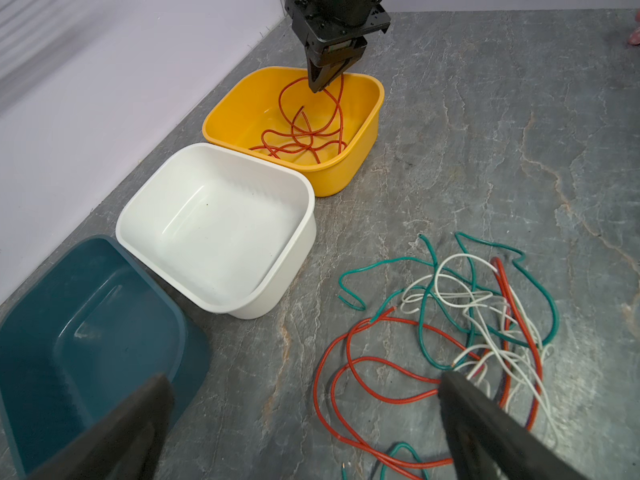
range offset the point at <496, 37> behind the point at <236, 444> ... 0.200 m.
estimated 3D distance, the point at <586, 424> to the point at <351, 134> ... 0.358 m.
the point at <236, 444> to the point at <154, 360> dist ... 0.129 m.
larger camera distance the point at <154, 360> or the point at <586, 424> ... The point at <154, 360>.
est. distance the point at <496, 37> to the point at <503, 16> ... 0.058 m.
